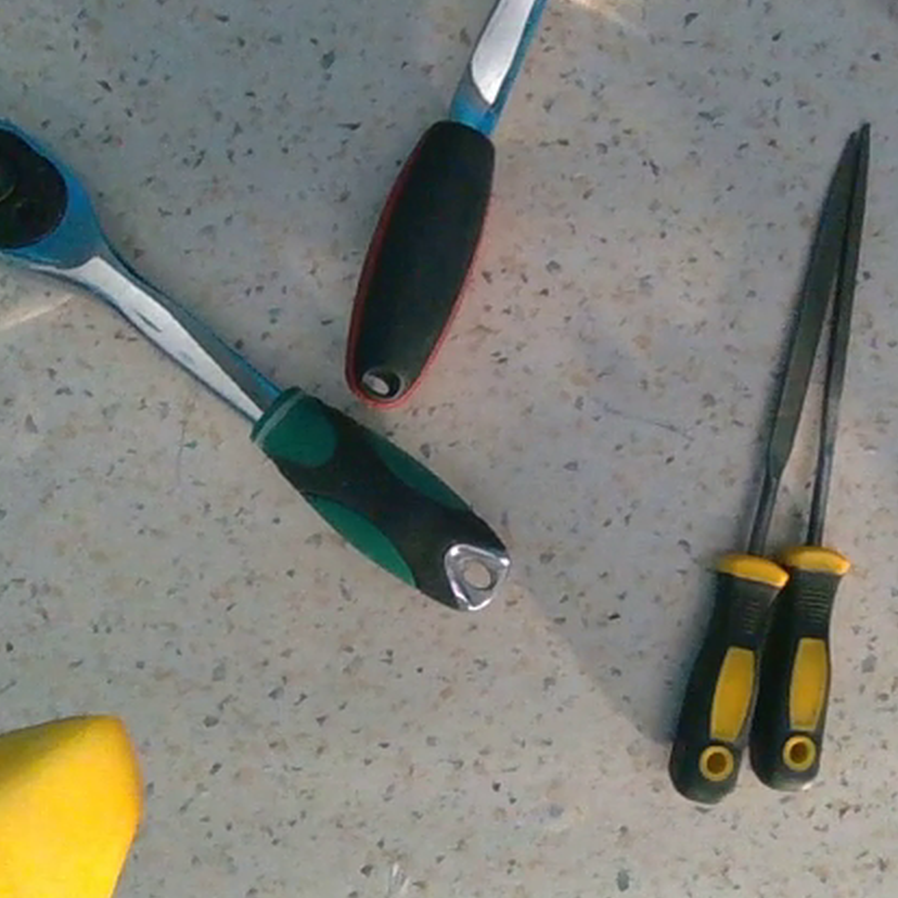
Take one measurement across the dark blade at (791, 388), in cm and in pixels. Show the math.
Physical span ≈ 11.4 cm
Endpoints: (749, 552), (858, 134)
Span in pixels = √((858 − 749)² + (552 − 134)²) = 432 px
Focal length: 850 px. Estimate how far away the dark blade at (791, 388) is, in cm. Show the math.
Distance = focal length × physical span ÷ span in pixels = 850 × 11.4 ÷ 432 = 22.4 cm
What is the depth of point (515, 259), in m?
0.21
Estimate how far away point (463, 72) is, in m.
0.21
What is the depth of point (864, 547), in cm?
22.3
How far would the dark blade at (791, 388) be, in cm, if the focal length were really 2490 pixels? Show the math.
Distance = focal length × physical span ÷ span in pixels = 2490 × 11.4 ÷ 432 = 65.7 cm
